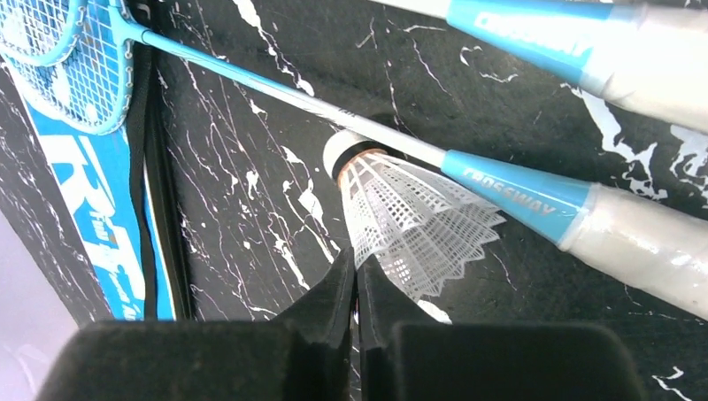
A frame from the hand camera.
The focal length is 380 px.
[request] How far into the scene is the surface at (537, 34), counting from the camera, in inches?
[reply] Roughly 4.0 in.
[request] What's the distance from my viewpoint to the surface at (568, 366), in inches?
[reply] That's 1.2 in.
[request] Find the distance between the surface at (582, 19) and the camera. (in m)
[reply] It's 0.096 m away.
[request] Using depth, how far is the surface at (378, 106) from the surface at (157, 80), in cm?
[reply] It's about 17.3 cm.
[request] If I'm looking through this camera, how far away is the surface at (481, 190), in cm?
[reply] Estimated at 13.3 cm.
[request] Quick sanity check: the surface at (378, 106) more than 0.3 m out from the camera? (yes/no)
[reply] no
